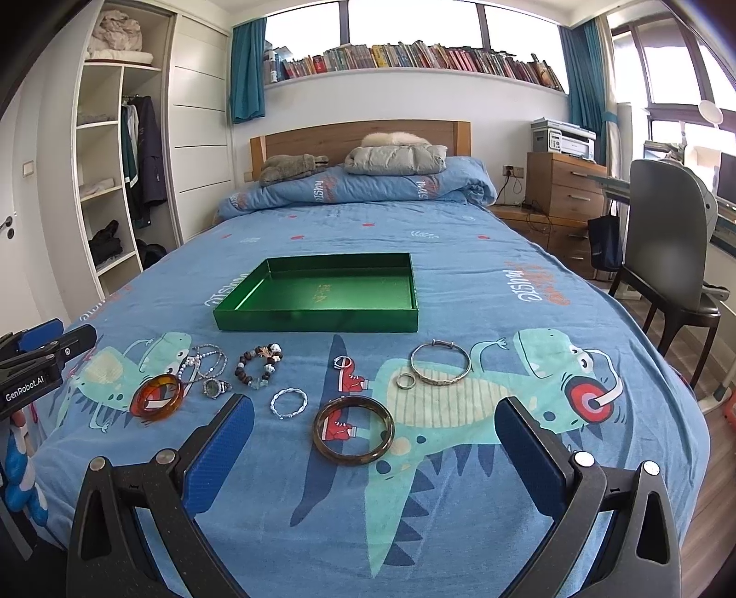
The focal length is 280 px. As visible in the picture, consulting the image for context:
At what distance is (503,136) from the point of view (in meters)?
1.57

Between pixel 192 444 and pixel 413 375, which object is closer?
pixel 192 444

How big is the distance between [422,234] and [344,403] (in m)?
0.65

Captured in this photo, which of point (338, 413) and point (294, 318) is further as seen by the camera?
point (294, 318)

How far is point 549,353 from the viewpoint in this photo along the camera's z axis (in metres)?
0.31

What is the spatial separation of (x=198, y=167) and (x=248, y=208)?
1.909ft

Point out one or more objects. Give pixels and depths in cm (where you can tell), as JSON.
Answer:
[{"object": "grey chair", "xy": [667, 239]}, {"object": "empty green tray", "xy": [318, 320], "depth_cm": 36.7}, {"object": "twisted silver ring", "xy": [289, 403]}, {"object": "dark brown bangle", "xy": [353, 430]}, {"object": "beaded bracelet", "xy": [259, 365]}, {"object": "silver bangle", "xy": [440, 364]}]

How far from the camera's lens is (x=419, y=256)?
63.0 centimetres

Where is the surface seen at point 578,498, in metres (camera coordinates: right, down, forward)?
(0.049, 0.044, 0.044)

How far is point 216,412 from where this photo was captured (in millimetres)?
263

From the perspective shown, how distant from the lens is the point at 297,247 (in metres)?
0.73

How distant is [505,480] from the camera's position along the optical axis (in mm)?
188

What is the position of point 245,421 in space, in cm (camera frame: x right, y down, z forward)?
(-5.1, 4.2, 9.7)

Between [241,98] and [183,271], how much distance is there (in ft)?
5.59

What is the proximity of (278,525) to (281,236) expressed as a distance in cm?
84.2

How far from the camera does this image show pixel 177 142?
116.6cm

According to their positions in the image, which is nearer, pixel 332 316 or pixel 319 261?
pixel 332 316

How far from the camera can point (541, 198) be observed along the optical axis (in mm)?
1532
